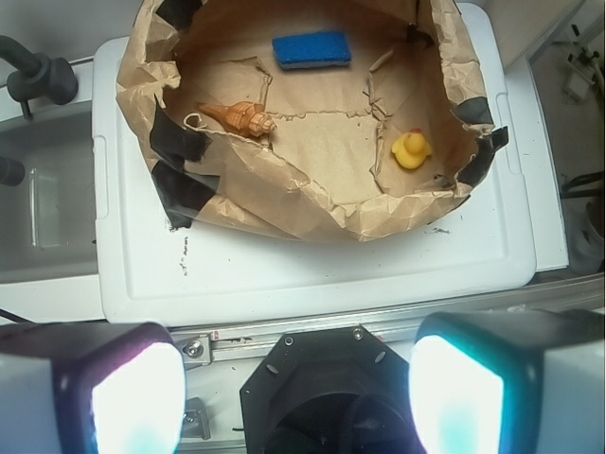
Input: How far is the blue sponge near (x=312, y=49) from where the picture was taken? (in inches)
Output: That's 11.1 inches.
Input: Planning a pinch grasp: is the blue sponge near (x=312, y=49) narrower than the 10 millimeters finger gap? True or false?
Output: False.
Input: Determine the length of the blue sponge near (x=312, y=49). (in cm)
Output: It's 6.9 centimeters long.
